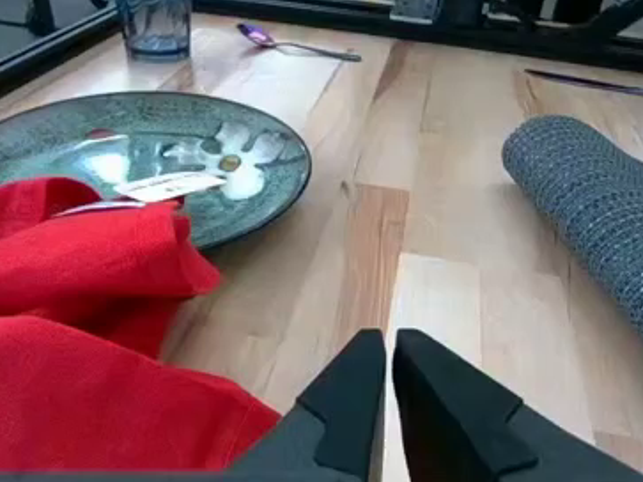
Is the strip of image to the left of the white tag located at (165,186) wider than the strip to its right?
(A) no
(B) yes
(A) no
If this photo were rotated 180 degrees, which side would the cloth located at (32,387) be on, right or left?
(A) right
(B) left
(A) right
